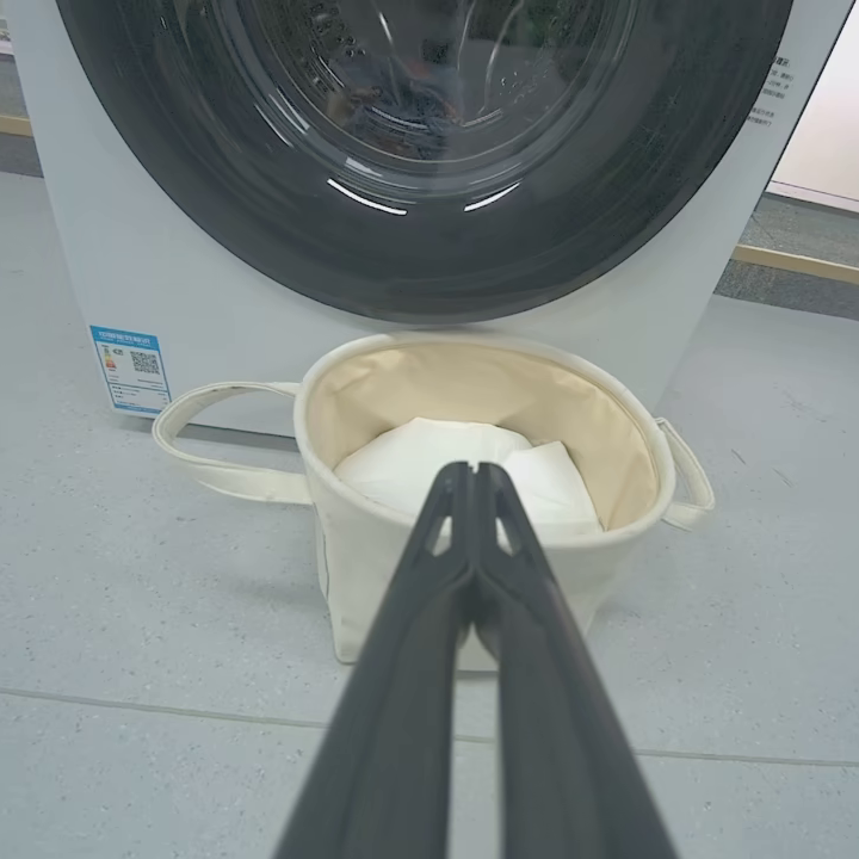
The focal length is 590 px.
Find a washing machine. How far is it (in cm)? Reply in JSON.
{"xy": [347, 168], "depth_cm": 49.6}
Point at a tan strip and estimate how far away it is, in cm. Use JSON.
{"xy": [766, 258], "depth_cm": 122.8}
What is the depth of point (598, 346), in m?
0.598
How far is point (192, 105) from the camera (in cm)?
42.3
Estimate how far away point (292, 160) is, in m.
0.468
